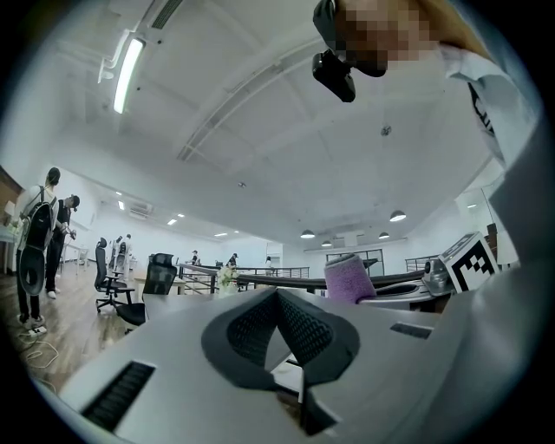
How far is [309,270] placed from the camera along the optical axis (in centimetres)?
604.2

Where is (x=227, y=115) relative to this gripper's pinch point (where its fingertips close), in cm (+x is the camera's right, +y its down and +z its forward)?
(-83.7, -184.0, 165.1)

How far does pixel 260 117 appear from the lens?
2075 millimetres

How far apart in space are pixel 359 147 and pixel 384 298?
3.670m

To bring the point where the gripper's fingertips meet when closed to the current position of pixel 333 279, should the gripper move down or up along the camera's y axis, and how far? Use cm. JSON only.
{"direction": "down", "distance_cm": 3.4}

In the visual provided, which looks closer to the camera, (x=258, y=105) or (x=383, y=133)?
(x=383, y=133)

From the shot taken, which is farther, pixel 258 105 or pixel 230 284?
pixel 258 105

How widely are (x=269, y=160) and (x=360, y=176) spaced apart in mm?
2835

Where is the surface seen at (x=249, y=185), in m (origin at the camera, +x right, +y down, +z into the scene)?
(-0.936, -1.249, 4.264)

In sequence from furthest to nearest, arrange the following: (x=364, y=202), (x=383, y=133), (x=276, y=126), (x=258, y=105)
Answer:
1. (x=364, y=202)
2. (x=276, y=126)
3. (x=258, y=105)
4. (x=383, y=133)

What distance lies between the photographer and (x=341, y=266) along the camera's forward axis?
0.570ft

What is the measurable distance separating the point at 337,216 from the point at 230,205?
16.053ft

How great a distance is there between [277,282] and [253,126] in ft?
8.991

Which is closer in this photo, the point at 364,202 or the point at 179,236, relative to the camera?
the point at 364,202

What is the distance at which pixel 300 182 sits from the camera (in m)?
4.094

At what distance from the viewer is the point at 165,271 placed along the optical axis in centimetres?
132.1

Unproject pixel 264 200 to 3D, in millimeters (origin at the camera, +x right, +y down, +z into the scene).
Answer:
(-508, -833, 5021)

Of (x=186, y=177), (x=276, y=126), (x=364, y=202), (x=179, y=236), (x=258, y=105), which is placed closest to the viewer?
(x=258, y=105)

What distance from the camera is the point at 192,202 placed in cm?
292.5

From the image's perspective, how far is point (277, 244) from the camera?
5.776m

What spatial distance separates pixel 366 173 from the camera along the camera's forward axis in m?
3.414

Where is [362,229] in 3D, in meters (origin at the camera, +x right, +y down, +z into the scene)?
(4.494, 0.379, 6.154)

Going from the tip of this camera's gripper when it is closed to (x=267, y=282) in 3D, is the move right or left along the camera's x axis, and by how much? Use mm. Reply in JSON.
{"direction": "left", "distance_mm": 96}

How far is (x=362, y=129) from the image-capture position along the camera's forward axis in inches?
84.88

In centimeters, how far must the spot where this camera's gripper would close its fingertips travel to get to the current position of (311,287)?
94.6

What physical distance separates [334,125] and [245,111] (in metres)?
1.749

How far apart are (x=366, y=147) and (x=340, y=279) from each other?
372.8cm
